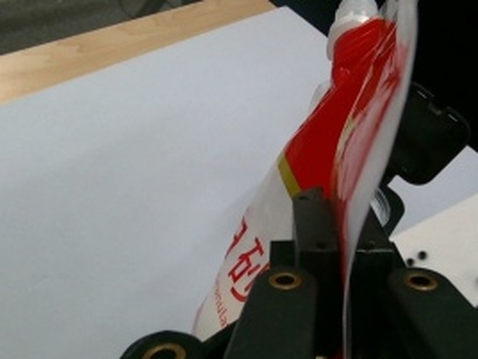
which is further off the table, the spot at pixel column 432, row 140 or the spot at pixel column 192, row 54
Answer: the spot at pixel column 432, row 140
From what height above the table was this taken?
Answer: 30.3 cm
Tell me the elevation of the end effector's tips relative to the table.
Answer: 21.9 cm
